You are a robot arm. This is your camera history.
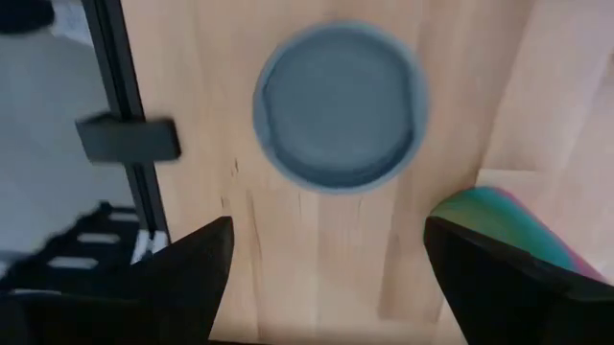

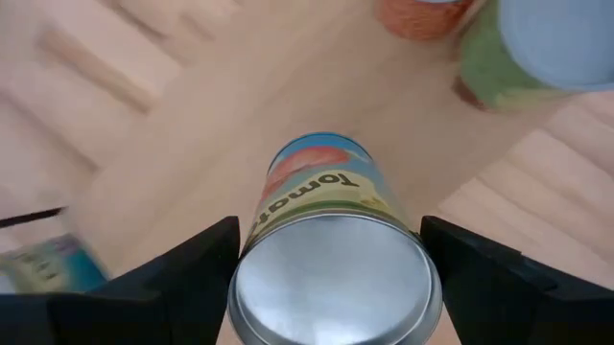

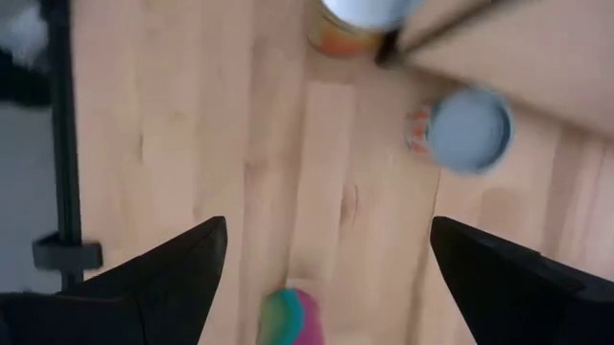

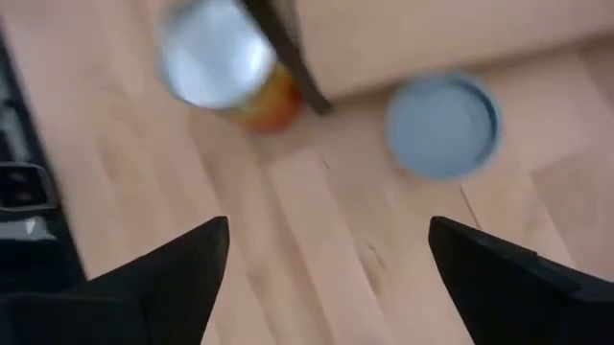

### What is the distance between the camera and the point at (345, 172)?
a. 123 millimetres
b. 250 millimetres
b.

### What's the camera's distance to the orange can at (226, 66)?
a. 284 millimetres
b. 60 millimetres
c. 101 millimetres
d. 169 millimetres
d.

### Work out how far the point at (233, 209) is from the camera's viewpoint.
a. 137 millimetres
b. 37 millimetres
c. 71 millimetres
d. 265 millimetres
d.

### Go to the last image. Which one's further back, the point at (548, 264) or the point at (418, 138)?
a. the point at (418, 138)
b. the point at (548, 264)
a.

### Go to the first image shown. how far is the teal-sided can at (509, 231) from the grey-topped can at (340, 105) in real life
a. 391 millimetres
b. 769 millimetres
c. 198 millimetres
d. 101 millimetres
d.

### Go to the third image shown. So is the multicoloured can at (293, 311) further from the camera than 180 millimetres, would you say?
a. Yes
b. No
a.

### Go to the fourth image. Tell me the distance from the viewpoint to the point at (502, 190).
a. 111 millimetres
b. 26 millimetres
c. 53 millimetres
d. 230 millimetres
d.

